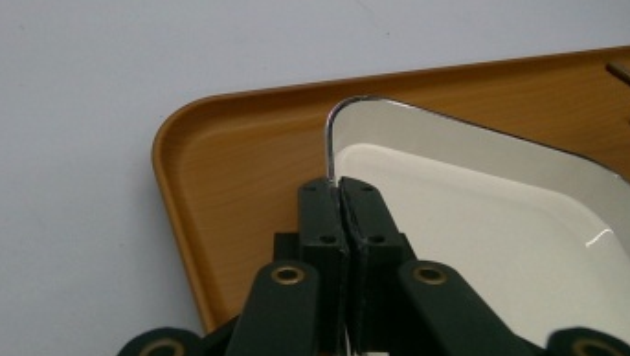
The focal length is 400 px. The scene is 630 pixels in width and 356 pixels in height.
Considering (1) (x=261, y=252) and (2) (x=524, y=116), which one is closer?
(1) (x=261, y=252)

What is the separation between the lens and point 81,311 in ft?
0.367

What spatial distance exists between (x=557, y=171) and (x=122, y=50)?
21.9 cm

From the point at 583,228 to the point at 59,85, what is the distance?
0.244 m

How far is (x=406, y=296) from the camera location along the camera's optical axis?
68 mm

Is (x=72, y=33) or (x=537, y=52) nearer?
(x=72, y=33)

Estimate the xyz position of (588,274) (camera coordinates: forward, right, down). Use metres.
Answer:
(0.167, 0.112, 0.040)

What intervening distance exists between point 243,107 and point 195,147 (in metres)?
0.029

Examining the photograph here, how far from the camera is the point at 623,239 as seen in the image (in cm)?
18.3

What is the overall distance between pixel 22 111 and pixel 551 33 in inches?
14.33

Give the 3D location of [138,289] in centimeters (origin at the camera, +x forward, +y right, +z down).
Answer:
(12.0, -5.5, 3.5)

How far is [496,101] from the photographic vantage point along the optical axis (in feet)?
0.774

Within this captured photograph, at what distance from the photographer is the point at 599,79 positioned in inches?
11.21

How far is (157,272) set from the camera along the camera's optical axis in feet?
0.410

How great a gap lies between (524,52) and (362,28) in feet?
0.401

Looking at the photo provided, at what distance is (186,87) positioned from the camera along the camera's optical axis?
0.620 ft

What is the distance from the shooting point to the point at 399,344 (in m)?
0.074

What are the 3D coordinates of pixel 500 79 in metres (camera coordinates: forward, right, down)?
(0.251, 0.113, -0.060)

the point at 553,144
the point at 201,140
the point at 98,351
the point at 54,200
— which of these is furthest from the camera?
the point at 553,144

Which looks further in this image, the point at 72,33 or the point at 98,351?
the point at 72,33

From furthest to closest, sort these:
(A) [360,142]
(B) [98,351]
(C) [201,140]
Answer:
(A) [360,142]
(C) [201,140]
(B) [98,351]

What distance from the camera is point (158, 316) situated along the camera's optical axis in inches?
4.57

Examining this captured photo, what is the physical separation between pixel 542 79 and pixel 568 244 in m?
0.135
